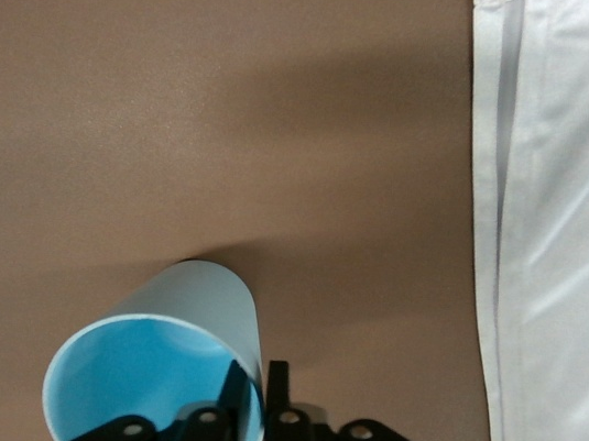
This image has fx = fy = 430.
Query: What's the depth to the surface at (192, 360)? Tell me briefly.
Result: The scene depth at the surface at (192, 360) is 8.5 inches.
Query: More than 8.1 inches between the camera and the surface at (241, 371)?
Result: no
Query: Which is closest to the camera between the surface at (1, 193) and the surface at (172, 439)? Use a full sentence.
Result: In this photo, of the surface at (1, 193) and the surface at (172, 439), the one closer to the camera is the surface at (172, 439).
